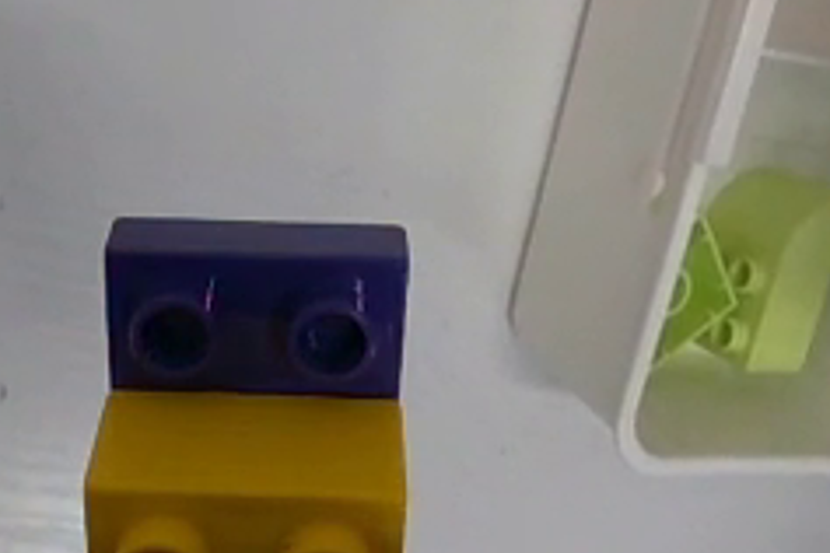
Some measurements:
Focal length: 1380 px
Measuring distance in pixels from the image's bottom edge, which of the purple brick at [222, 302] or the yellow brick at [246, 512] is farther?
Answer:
the purple brick
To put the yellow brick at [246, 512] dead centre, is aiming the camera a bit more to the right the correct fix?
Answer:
no
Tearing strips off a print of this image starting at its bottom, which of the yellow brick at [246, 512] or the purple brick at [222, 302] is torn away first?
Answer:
the yellow brick
